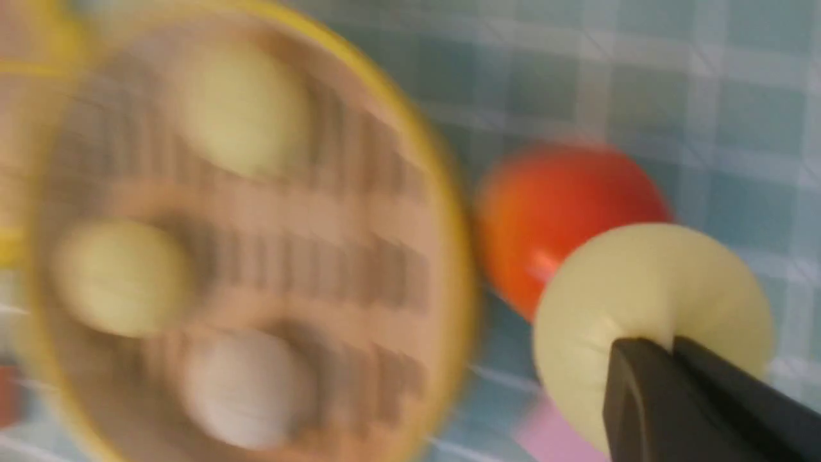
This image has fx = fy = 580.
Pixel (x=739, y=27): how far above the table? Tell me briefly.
Its height is 0.0cm.
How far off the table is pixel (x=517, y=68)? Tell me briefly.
Its height is 0.0cm.
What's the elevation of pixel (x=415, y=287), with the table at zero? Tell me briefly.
Its height is 3.0cm.
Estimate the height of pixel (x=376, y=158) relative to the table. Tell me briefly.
Its height is 2.7cm.
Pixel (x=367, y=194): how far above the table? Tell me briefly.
It's 2.6cm up.
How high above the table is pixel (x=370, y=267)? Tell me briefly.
Its height is 2.6cm.
